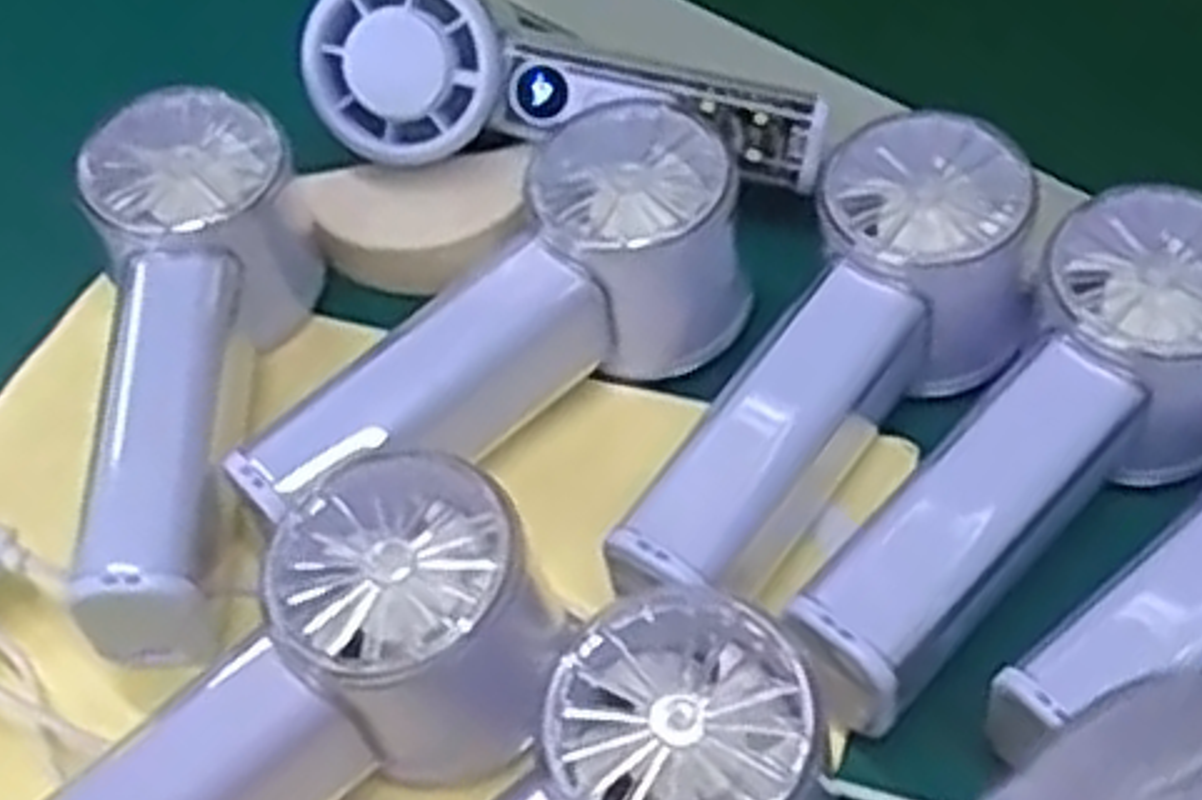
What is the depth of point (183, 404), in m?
0.353
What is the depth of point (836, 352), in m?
0.340
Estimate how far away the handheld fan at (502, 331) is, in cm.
38.4
